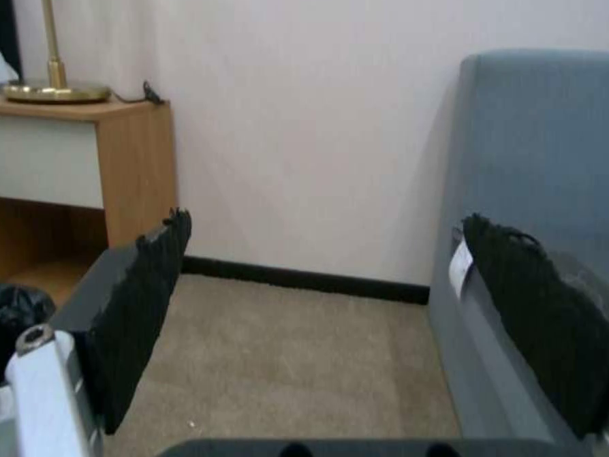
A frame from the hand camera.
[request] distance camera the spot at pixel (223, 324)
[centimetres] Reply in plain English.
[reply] From the viewpoint of this photo, the spot at pixel (223, 324) is 92.4 centimeters away.
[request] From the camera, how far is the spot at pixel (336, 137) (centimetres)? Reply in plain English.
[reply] The depth at the spot at pixel (336, 137) is 97.3 centimeters.
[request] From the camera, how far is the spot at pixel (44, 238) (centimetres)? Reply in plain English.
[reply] In camera coordinates, the spot at pixel (44, 238) has a depth of 100.3 centimeters.
